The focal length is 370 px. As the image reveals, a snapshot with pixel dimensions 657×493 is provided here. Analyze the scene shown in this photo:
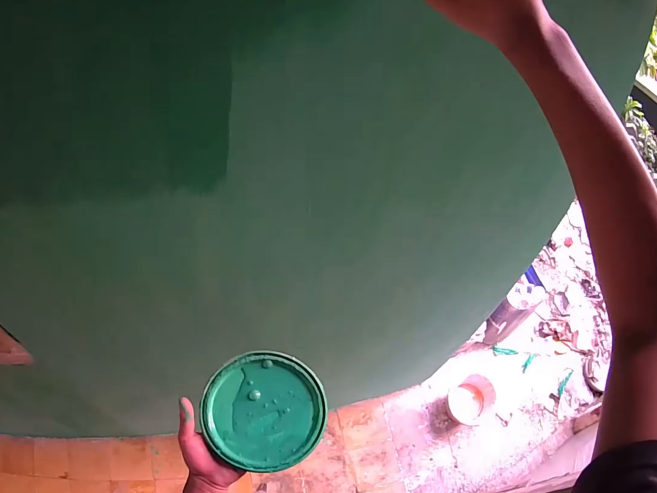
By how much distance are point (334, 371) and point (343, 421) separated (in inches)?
22.37

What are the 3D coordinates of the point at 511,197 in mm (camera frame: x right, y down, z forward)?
(342, -84, 627)

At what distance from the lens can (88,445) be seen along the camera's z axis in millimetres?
1172

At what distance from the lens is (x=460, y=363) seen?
1.714 metres

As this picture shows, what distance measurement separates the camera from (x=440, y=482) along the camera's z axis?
1.332 m

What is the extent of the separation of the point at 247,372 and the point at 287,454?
13.4 centimetres

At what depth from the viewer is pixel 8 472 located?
37.05 inches

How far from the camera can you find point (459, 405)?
144.9 cm

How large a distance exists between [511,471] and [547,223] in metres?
1.289

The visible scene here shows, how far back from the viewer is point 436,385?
1650 millimetres

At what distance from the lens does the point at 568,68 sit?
0.633 feet

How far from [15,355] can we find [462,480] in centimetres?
170.1

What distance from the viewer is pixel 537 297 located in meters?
1.602

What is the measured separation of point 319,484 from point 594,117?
1514 millimetres

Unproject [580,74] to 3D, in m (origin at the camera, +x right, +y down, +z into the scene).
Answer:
(0.180, -0.112, 0.193)

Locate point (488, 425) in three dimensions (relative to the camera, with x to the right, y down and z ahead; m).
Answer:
(0.783, 0.827, 1.496)

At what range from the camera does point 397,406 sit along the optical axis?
1.543 metres
